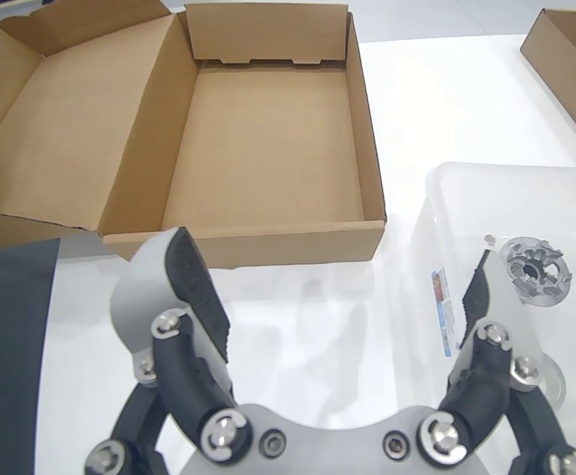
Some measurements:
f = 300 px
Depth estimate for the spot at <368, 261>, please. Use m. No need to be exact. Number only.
0.28
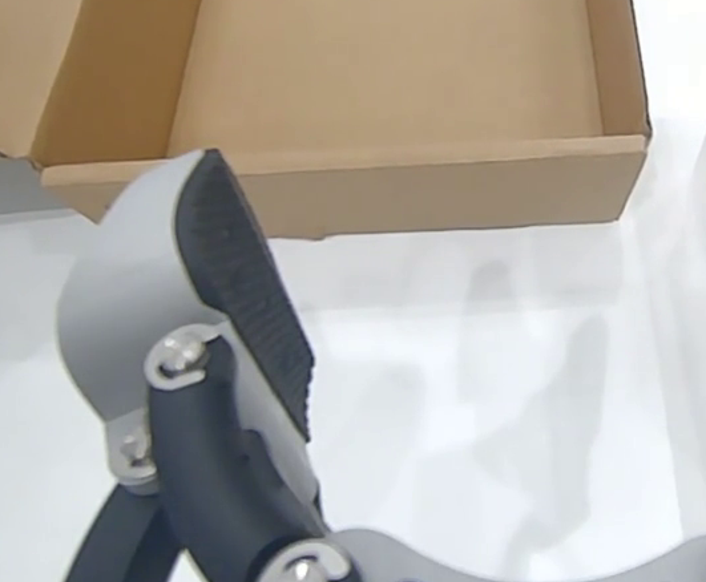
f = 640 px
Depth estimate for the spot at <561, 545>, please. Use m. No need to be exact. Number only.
0.24
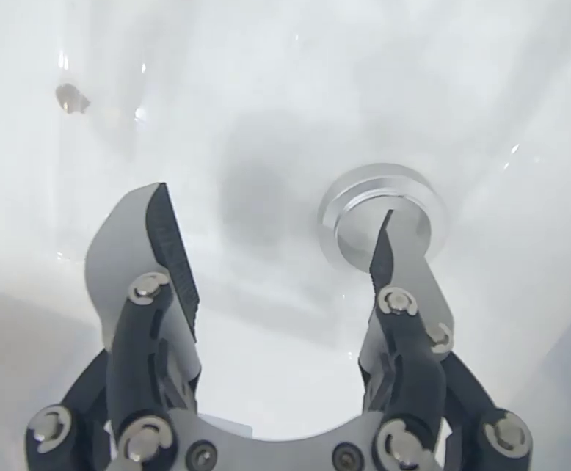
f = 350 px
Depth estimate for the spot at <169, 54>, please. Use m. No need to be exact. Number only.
0.12
